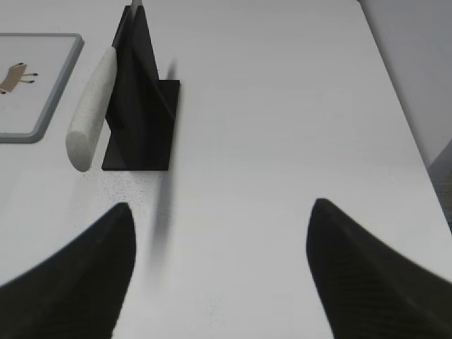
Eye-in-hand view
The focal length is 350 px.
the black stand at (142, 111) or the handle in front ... handle
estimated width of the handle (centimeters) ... 2.3
